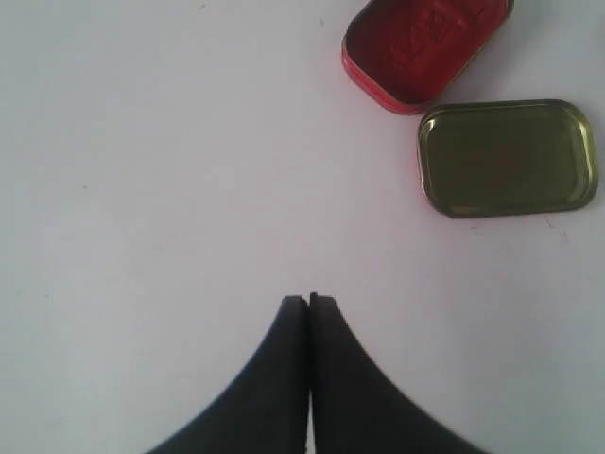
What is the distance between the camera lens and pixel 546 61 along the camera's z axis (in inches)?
14.14

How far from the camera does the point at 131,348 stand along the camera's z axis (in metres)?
0.302

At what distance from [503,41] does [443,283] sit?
0.624 ft

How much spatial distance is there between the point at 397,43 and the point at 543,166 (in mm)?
139

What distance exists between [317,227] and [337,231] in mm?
14

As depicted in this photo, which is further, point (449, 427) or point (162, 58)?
point (162, 58)

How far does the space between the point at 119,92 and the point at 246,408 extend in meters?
0.312

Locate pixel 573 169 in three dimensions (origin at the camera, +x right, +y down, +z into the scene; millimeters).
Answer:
(199, -26, 343)

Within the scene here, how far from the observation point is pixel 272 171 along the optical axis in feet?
1.093

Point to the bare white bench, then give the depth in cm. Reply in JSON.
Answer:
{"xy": [142, 189], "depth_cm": 32.2}

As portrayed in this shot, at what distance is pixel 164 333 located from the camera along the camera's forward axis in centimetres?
30.5

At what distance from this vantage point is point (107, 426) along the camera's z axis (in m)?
0.292

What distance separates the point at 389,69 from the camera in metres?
0.337

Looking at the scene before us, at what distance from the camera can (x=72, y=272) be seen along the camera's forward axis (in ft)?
1.009

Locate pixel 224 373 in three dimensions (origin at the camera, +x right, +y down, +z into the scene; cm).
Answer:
(-5.0, 10.8, 30.4)

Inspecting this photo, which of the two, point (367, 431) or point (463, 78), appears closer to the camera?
point (367, 431)

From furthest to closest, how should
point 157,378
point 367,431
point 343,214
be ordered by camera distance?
point 343,214 > point 157,378 > point 367,431

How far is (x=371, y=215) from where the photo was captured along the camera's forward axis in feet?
1.094
